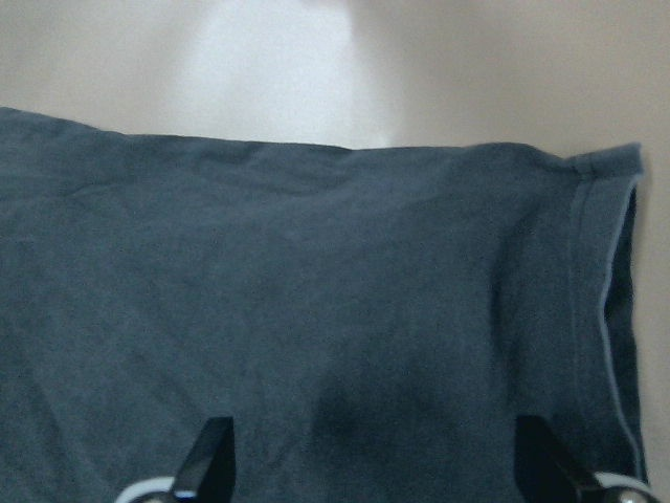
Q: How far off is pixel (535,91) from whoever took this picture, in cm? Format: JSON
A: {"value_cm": 24.2}
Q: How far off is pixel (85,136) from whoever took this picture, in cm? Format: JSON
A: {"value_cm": 27.8}
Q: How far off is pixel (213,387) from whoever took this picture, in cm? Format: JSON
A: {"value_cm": 19.5}
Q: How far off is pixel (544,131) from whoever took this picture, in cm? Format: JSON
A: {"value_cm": 23.0}
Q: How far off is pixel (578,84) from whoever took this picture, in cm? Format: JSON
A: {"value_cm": 24.0}
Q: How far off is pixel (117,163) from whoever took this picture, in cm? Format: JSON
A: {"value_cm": 26.4}
